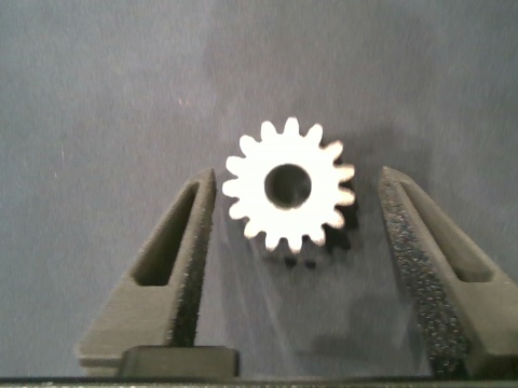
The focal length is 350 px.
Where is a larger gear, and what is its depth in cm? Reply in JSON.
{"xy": [285, 166], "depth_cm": 11.3}
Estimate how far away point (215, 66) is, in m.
0.137
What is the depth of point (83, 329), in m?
0.151
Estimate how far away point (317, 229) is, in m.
0.108
